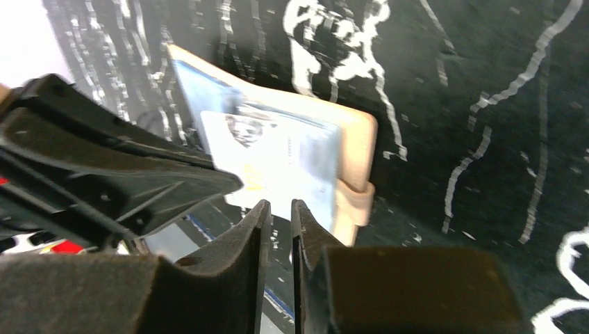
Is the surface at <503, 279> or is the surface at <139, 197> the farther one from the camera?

The surface at <139, 197>.

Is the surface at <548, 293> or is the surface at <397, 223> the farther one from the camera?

The surface at <397, 223>.

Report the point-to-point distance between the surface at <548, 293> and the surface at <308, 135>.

12.1 cm.

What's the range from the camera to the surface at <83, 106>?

17.2 cm.

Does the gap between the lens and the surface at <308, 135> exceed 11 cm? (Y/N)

Y.

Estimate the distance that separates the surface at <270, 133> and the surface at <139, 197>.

9.5 cm.

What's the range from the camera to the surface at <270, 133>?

16.9 cm.

